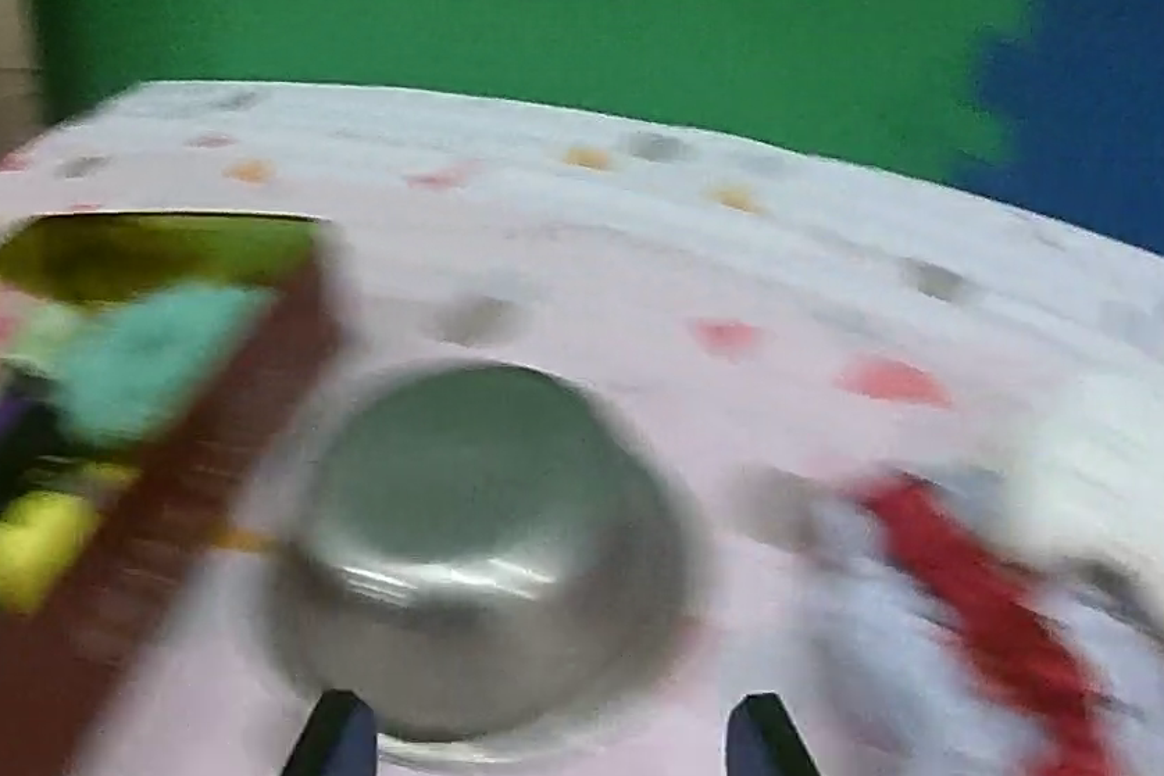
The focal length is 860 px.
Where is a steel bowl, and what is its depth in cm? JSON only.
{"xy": [481, 565], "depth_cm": 19.7}
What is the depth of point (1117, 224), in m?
0.372
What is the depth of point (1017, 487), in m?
0.194
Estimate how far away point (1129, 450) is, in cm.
19.0
